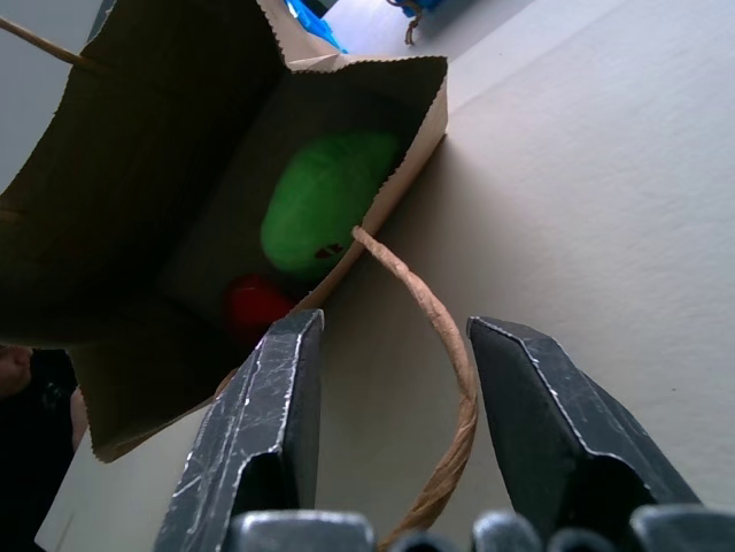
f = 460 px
Question: Tell me the distance from the viewpoint to the surface at (300, 229). Use centimetres. Reply in plain English.
Answer: It's about 23.4cm away.

Question: Is it the surface at (602, 338) or the green plush toy located at (323, 212) that's closer to the camera? Reply in plain English.
Answer: The surface at (602, 338) is nearer.

Question: Report the depth value at the surface at (261, 282). Use centimetres. Reply in plain English.
Answer: Its depth is about 26.9cm.

